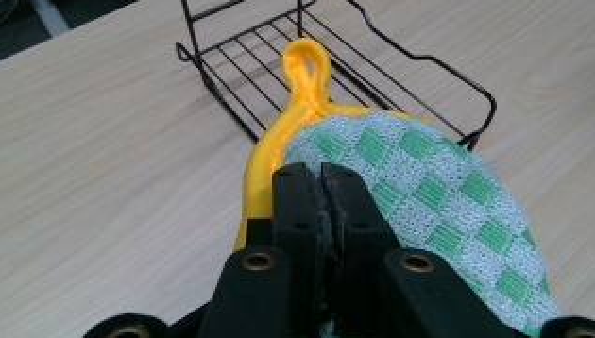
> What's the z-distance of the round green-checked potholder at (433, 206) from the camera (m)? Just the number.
0.141
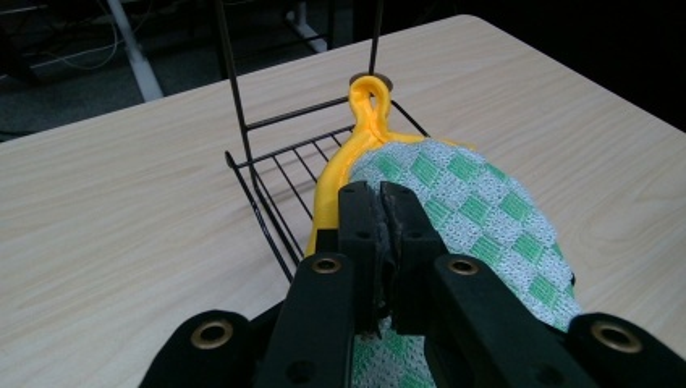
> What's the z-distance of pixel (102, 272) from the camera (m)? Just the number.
0.242
